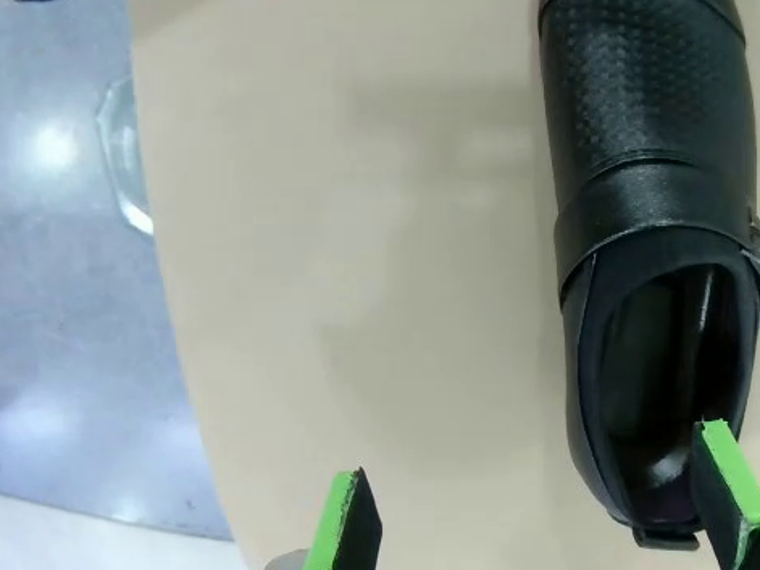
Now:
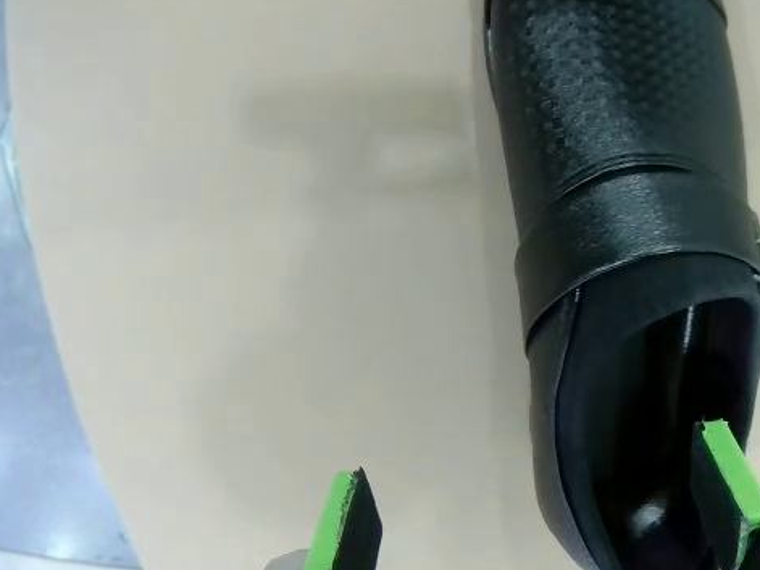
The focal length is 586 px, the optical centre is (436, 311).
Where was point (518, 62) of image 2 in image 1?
[560, 74]
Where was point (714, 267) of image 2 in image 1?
[702, 239]
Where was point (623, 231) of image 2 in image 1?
[632, 208]
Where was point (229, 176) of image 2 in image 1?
[326, 158]
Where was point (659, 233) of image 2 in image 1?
[659, 211]
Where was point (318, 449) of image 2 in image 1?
[388, 395]
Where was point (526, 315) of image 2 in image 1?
[560, 277]
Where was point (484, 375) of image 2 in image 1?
[534, 337]
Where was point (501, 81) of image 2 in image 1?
[548, 89]
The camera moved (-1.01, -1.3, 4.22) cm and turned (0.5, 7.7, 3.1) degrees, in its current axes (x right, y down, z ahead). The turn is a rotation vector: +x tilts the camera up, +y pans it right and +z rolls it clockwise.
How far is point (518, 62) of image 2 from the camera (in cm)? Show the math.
Same point in image 1: (560, 74)
Lens distortion: too large to triangulate
Estimated depth ≈ 15.6 cm
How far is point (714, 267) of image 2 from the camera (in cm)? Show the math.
Same point in image 1: (702, 239)
Lens distortion: too large to triangulate
Estimated depth ≈ 12.7 cm
